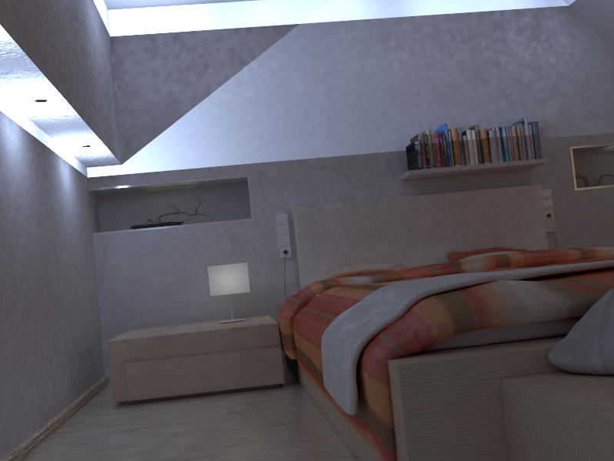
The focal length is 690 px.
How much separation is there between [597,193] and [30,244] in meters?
3.67

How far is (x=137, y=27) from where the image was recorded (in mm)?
4440

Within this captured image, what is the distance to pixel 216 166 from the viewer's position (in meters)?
4.43

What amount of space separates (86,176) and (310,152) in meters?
1.44

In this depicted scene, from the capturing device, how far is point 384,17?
4643 millimetres

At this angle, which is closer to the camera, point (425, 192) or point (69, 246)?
point (69, 246)

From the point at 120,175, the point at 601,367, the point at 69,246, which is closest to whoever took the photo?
the point at 601,367

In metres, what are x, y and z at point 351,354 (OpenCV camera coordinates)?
(0.11, 0.30, 1.64)

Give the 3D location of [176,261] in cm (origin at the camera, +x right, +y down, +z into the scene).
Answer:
(-83, 20, 436)

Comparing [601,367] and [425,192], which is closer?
[601,367]

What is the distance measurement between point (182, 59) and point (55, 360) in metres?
2.23

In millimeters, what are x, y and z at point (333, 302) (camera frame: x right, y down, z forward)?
(100, 272, 2574)

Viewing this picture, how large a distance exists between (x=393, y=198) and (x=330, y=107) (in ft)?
2.41

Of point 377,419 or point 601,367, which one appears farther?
point 377,419

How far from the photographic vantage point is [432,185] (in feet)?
15.1

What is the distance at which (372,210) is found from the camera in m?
4.43

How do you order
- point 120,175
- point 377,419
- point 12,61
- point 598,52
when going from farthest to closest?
point 598,52 > point 120,175 > point 12,61 > point 377,419

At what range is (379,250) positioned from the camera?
442 cm

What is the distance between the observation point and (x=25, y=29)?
2.27 meters

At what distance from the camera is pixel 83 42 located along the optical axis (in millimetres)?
3364

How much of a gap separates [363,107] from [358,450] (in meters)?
2.99

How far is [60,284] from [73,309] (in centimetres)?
28

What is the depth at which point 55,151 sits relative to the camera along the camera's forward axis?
11.5 ft
